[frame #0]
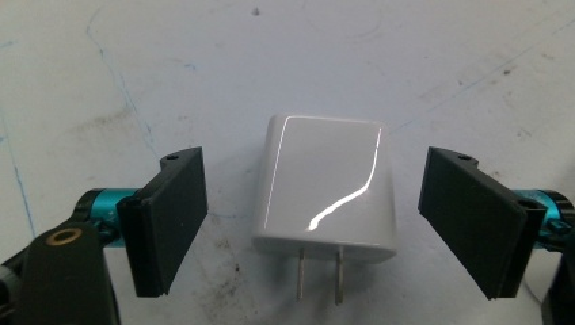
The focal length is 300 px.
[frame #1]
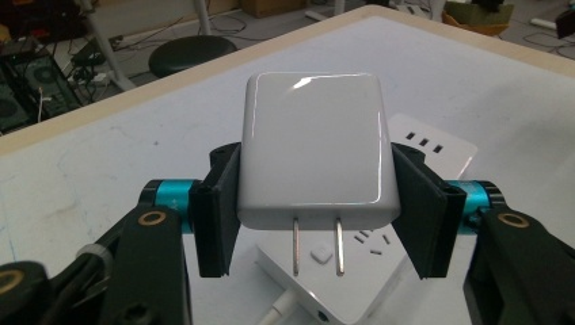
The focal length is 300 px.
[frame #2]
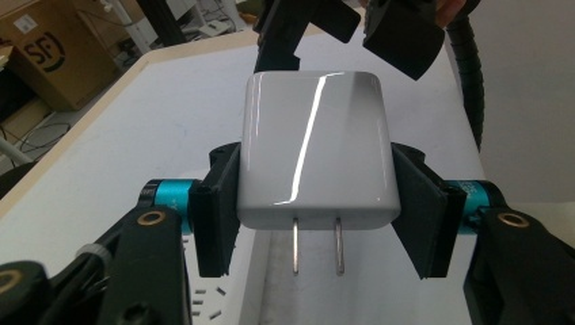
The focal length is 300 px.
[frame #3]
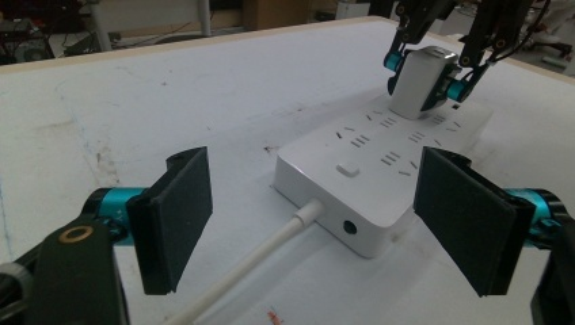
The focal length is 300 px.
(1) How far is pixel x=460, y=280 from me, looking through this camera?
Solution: Approx. 168 mm
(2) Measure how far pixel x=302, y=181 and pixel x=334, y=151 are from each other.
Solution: Approx. 35 mm
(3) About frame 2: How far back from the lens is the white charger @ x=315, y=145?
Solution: Approx. 81 mm
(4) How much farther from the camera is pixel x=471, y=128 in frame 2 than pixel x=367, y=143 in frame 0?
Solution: 151 mm
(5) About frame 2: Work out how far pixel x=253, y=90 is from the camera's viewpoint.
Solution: Approx. 91 mm
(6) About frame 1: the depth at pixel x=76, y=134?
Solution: Approx. 346 mm
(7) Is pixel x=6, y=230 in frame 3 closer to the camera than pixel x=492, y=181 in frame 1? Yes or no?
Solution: Yes
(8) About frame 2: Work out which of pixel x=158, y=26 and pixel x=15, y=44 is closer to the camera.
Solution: Pixel x=158, y=26
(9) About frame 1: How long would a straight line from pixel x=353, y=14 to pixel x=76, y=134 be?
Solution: Approx. 556 mm
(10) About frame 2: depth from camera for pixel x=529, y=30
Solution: Approx. 1438 mm
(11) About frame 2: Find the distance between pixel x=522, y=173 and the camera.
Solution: Approx. 945 mm
